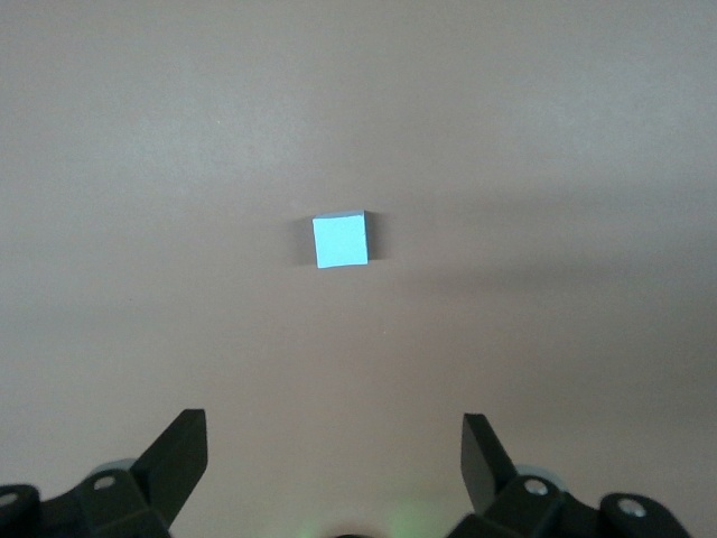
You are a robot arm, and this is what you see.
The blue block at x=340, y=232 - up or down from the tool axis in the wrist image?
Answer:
up
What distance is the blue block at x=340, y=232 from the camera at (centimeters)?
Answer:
51.0 cm
